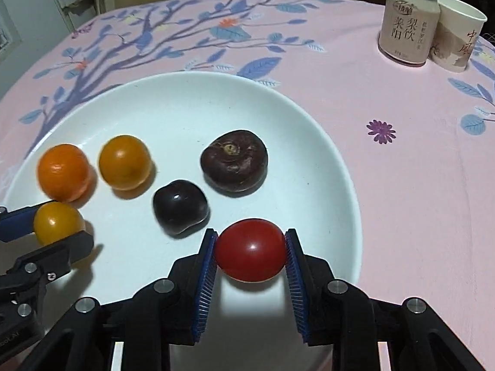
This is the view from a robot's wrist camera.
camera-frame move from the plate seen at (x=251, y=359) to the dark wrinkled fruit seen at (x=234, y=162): 10 mm to the left, 99 mm up and 49 mm forward
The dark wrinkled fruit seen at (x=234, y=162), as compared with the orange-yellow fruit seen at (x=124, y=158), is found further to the right in the image.
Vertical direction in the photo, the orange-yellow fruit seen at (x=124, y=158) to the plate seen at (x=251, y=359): down.
